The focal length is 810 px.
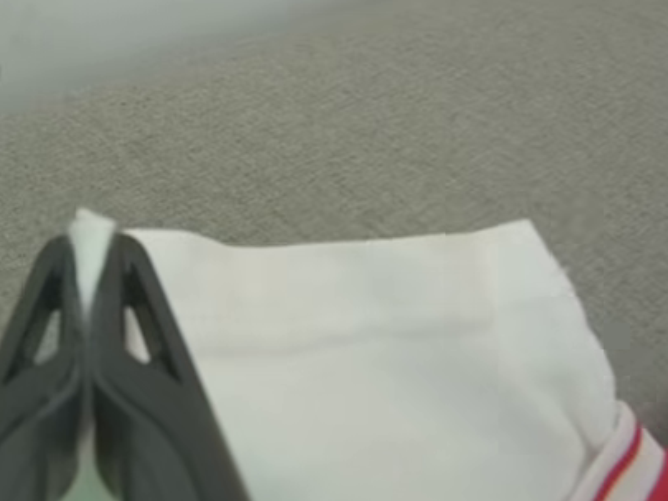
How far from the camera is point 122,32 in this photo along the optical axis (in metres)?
0.45

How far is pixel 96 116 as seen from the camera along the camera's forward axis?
278 mm

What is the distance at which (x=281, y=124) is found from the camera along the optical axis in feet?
1.03

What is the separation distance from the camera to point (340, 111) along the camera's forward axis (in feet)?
1.09

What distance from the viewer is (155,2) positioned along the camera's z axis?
449 millimetres

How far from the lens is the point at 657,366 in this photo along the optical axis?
0.26 meters

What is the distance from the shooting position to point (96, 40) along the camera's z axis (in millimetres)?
436

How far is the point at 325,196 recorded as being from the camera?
0.940 feet
